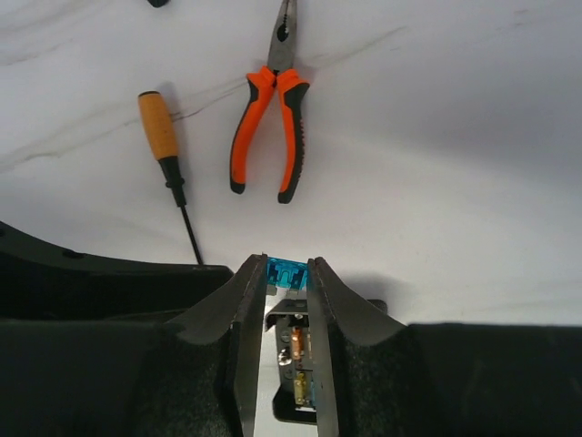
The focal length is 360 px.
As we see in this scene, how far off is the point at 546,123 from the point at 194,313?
0.822 feet

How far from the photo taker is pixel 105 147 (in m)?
0.332

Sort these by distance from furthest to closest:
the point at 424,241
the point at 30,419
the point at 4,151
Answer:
1. the point at 4,151
2. the point at 424,241
3. the point at 30,419

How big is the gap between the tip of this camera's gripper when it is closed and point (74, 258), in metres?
0.104

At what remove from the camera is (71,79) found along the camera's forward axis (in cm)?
33.5

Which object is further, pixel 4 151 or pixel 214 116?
pixel 4 151

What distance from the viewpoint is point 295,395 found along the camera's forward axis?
26.8 cm

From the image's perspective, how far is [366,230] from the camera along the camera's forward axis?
0.269m

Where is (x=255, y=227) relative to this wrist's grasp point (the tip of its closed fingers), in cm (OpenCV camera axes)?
(-2.6, -1.3, 14.6)

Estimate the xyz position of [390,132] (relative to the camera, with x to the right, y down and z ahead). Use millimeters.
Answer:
(70, -63, 256)

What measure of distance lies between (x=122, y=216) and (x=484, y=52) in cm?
32.3

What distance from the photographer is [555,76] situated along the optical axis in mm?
224

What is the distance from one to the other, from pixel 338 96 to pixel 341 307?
8.23 inches

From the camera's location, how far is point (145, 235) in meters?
0.328

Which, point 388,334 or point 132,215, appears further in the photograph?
point 132,215

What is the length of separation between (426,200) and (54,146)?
351 millimetres

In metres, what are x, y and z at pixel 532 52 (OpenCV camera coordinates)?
(0.153, -0.108, 0.226)

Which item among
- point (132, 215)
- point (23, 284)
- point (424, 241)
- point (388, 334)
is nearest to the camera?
point (388, 334)

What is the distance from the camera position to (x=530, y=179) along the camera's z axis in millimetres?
234

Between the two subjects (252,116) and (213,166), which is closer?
(252,116)

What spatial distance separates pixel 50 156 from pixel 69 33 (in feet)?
0.386

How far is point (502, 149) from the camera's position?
0.777ft

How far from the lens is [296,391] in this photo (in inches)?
10.46

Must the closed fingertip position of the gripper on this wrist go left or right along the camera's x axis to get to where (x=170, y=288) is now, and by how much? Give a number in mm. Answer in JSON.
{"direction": "left", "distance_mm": 58}

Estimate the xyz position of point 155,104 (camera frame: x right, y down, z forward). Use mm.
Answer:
(-112, -95, 290)

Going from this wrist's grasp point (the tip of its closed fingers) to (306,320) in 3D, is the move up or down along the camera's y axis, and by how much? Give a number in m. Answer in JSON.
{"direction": "down", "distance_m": 0.056}

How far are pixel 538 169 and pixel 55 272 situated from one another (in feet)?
0.935
